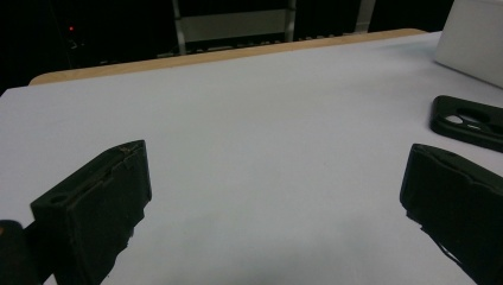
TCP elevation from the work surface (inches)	2.9
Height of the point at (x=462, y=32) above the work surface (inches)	2.0
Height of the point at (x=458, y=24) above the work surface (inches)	2.4
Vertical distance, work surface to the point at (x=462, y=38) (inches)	1.8
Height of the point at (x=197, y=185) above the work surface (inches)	0.0
